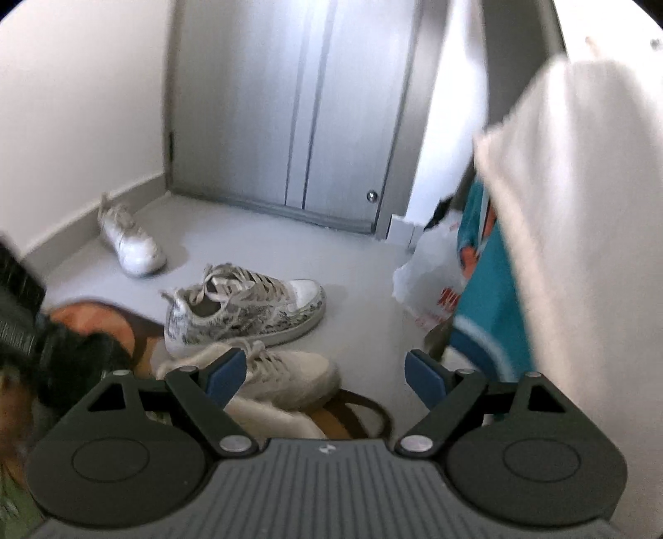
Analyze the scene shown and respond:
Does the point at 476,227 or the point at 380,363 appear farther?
the point at 380,363

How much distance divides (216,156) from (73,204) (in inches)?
17.85

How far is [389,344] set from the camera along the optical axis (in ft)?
1.740

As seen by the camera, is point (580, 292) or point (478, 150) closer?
point (580, 292)

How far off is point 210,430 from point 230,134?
2.967 feet

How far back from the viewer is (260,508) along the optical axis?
0.119 ft

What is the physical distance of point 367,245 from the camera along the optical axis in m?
0.815

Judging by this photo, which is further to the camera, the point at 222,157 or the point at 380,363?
the point at 222,157

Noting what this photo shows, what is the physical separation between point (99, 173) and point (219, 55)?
47.0 cm

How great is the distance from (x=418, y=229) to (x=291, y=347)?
0.494 meters

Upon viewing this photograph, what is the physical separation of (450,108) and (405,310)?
0.489 meters

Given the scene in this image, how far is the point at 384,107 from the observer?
0.657 m

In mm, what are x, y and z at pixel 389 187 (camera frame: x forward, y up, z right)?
(757, 243, 146)

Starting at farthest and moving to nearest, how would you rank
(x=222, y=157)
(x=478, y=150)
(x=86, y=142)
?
(x=222, y=157) > (x=86, y=142) > (x=478, y=150)

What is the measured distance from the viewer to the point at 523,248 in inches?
5.11

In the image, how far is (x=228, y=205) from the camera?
896 mm

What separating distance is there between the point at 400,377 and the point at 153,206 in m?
0.874

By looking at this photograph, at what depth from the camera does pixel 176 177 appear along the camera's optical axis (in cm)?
90.9

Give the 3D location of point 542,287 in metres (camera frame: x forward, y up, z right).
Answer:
(0.113, -0.003, 0.092)

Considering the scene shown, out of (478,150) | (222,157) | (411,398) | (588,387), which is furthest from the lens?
(222,157)

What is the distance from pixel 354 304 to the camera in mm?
605

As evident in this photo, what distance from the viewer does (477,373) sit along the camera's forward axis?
0.091 metres

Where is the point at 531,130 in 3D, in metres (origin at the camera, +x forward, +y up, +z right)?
(0.157, 0.101, 0.134)
